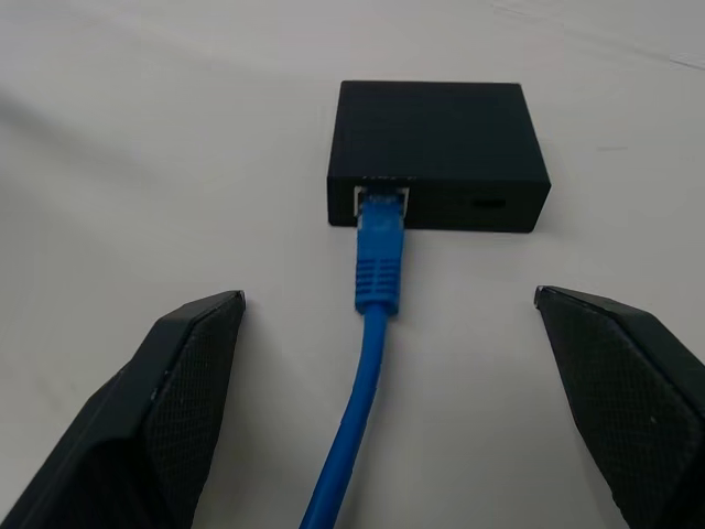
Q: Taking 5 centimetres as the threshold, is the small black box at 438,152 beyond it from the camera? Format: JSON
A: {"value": true}
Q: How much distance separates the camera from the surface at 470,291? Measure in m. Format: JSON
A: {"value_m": 0.113}
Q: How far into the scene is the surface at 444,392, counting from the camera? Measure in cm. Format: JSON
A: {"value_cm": 9.7}
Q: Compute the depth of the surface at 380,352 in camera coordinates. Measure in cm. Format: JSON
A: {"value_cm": 9.8}
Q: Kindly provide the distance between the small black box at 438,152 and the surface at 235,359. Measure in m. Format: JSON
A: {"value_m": 0.076}
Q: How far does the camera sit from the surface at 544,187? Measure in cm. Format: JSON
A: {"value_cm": 11.2}
